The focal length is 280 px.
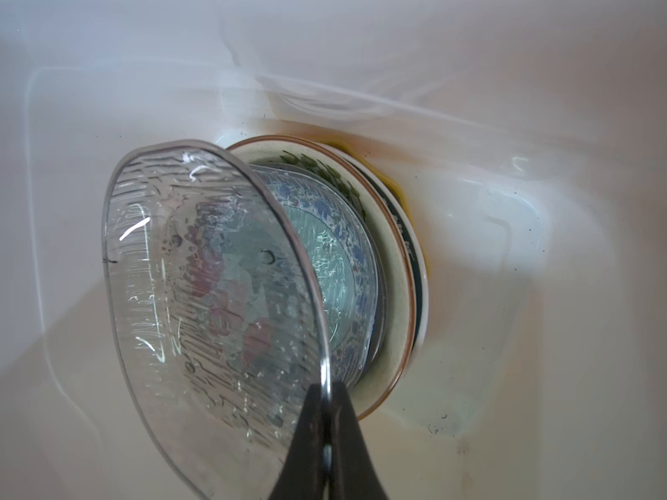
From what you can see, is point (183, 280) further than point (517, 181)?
No

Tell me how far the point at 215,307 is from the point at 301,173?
8.0cm

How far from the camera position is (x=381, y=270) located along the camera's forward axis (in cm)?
14.9

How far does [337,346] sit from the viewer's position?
15.6 centimetres

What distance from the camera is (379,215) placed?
5.69 inches

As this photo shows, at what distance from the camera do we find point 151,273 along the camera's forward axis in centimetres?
14.7

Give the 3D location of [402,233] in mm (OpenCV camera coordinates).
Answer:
(35, -8, 147)

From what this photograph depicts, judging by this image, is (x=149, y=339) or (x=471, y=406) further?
(x=471, y=406)

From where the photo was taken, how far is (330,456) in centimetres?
7.3

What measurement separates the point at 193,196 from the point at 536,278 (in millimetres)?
204

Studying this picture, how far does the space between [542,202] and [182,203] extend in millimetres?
203

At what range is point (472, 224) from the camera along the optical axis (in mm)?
189

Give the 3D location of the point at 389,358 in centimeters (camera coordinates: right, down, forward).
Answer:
(3.0, 5.5, 15.4)

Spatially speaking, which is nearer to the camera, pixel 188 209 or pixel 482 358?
pixel 188 209

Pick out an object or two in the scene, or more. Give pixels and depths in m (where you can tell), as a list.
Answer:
- stacked plates (391, 278): 0.148 m
- clear glass plate (203, 303)

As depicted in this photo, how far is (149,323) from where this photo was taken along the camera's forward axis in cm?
15.3

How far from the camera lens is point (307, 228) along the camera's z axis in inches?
6.11

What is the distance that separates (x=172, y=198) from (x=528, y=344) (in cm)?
22.9
